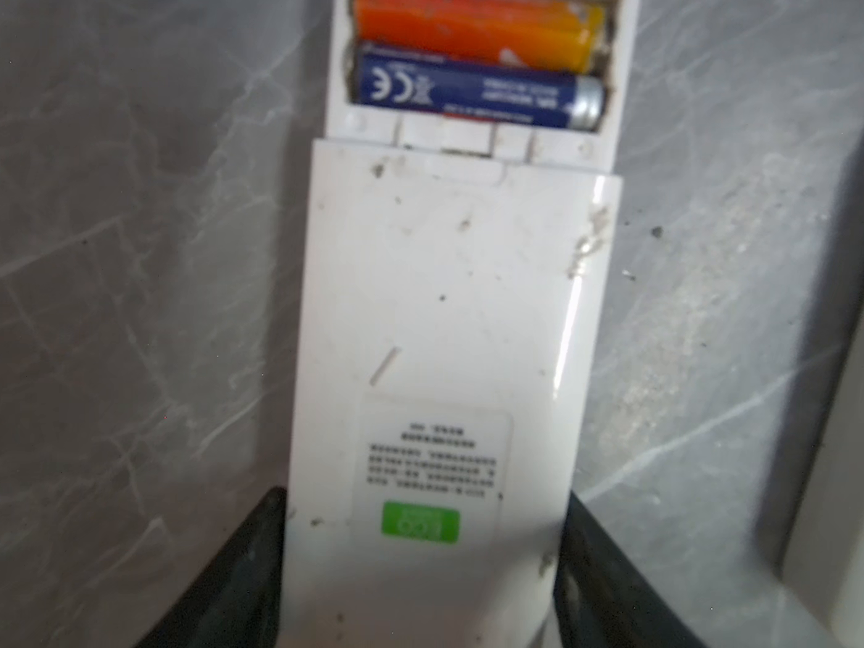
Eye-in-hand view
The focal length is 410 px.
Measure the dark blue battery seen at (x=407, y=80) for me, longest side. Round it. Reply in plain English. Best guess, 0.04 metres.
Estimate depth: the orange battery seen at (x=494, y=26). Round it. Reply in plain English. About 0.07 metres from the camera.
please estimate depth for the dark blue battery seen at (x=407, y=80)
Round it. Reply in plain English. Estimated at 0.07 metres.
